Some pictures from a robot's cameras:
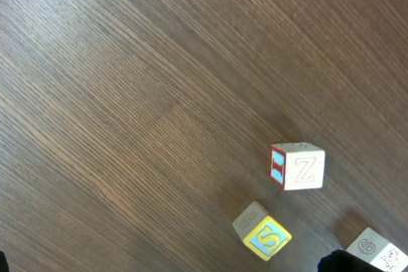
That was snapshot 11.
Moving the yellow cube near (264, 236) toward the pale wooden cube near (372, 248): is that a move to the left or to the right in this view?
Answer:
right
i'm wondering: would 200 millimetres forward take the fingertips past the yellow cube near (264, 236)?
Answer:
yes
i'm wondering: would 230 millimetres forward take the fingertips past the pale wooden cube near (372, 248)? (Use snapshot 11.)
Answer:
yes
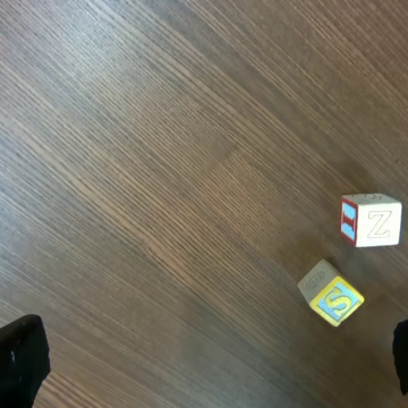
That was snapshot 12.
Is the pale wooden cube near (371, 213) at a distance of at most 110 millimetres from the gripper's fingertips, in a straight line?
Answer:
no
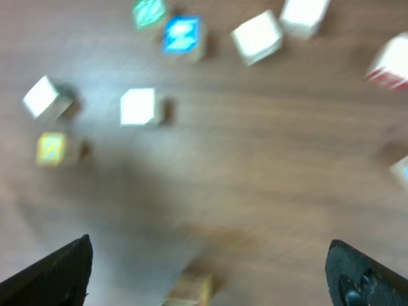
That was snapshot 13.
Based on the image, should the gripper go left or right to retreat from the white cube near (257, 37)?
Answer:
left
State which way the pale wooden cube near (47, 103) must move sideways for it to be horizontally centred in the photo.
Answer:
right
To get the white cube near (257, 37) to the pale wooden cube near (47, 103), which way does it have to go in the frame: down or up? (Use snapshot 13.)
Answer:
down
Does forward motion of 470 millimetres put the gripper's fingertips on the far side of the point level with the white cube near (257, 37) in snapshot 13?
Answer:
yes
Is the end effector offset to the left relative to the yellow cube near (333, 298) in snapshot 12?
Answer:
yes
